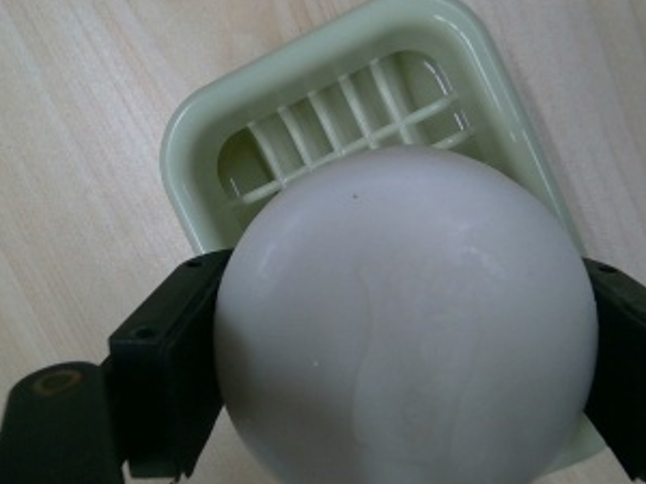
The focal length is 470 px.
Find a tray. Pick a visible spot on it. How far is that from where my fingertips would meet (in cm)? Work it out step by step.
Where the fingertips would meet: at (382, 272), depth ≈ 11.2 cm
Tray: at (216, 127), depth ≈ 11.2 cm
Ahead = object depth - fingertip depth = 11.2 - 11.2 = 0.0 cm
Right of the fingertips ≈ -4.0 cm
Down from the fingertips ≈ -3.5 cm
Straight-line distance = sqrt(ahead^2 + right^2 + down^2) = sqrt(0.0^2 + (-4.0)^2 + (-3.5)^2) = 5.3 cm
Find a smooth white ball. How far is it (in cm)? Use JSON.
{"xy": [408, 319], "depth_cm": 6.7}
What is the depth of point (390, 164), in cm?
7.0
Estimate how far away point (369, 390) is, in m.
0.068
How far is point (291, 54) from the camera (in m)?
0.106
